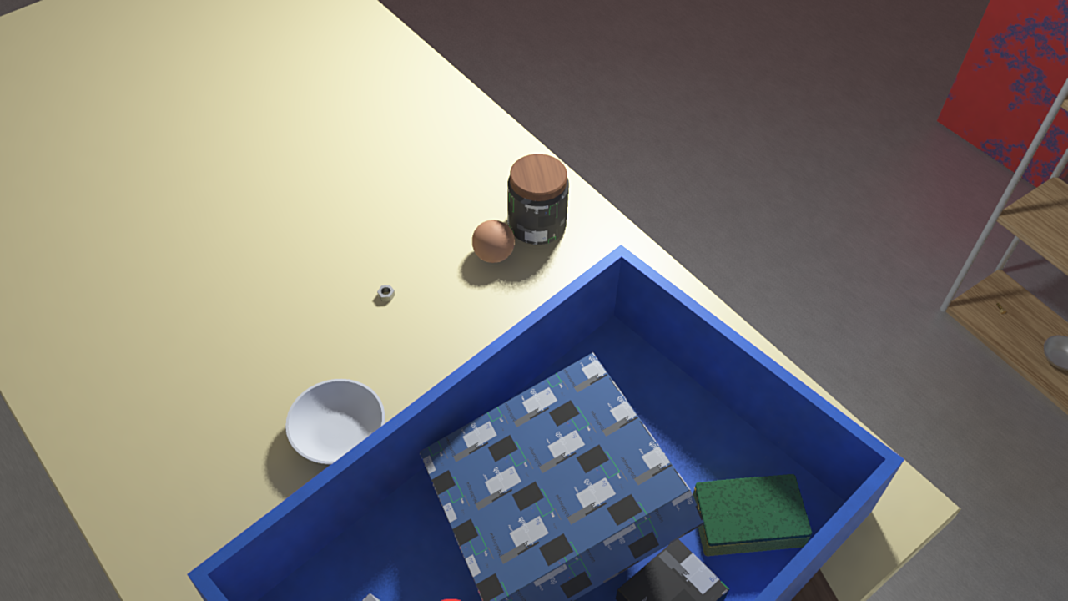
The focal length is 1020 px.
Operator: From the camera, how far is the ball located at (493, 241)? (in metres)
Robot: 1.31 m.
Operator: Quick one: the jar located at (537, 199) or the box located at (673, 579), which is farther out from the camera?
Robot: The jar.
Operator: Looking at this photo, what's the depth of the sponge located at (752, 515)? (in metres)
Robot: 1.10 m.
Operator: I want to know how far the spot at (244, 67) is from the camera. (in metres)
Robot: 1.59 m.
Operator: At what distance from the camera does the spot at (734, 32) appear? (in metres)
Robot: 2.97 m.
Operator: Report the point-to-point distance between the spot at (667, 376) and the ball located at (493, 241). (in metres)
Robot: 0.28 m.
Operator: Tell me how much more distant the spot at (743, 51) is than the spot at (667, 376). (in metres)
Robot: 1.67 m.
